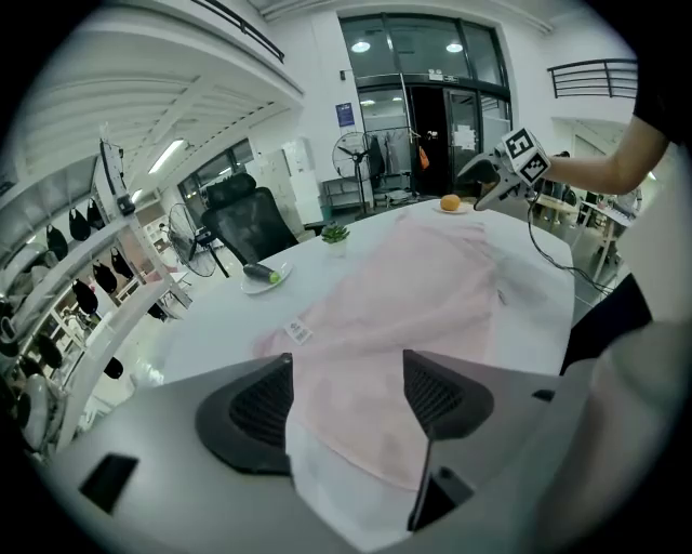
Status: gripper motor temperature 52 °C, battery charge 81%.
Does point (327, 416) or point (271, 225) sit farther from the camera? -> Point (271, 225), by depth.
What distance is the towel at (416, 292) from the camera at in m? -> About 0.282 m.
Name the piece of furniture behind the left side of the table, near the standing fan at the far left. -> It is a black office chair with a mesh back and a headrest.
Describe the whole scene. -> A pink cloth is spread over a white table in a bright indoor workspace, with a small potted plant, a plate holding a dark and green item, and a round orange item on another plate. A person's arm reaches in from the right, with a device bearing black-and-white markers at the hand. Behind the table are an office chair, fans, shelving and a glass doorway.
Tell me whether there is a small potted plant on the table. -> Yes, a small green plant in a white pot is on the table.
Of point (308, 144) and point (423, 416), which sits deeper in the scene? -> That's point (308, 144).
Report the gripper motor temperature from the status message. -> The gripper motor temperature is 52 °C.
